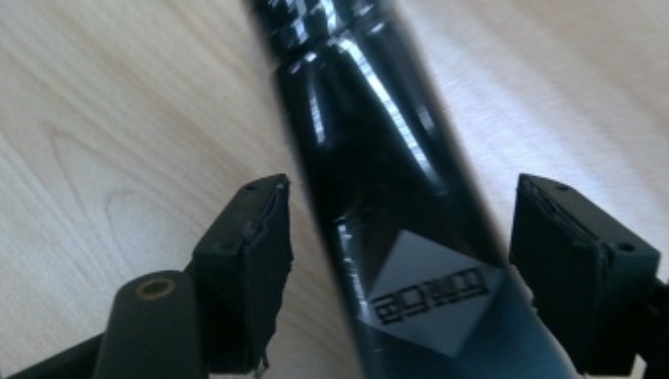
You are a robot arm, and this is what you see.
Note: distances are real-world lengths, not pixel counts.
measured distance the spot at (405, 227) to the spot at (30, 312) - 127 mm.
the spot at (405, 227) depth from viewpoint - 102 mm.
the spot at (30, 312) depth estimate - 146 mm.
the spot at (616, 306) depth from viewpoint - 66 mm.
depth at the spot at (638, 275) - 64 mm.
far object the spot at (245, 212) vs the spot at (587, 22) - The spot at (587, 22).
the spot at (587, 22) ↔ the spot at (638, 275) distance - 94 mm.
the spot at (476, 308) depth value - 100 mm.
